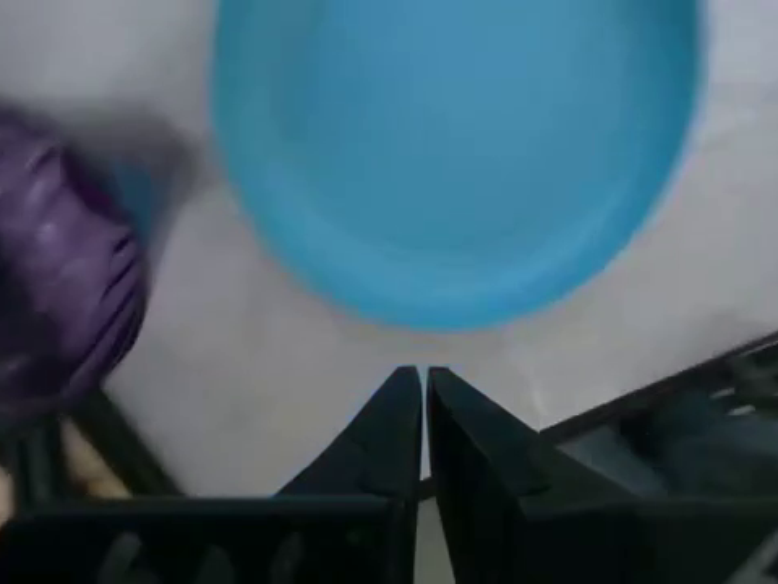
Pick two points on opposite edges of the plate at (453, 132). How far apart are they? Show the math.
Actual size: about 27.5 cm
Edge pixels: (226, 165), (675, 165)
Size in pixels = 675 - 226 = 449 px
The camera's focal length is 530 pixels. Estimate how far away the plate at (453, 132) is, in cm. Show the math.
Distance = focal length * actual size / size in pixels = 530 * 27.5 / 449 = 32.5 cm
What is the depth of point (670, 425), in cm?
47.0
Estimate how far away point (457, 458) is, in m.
0.08
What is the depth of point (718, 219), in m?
0.39
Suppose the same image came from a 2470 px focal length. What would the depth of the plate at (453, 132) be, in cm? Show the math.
Distance = focal length * actual size / size in pixels = 2470 * 27.5 / 449 = 151.3 cm
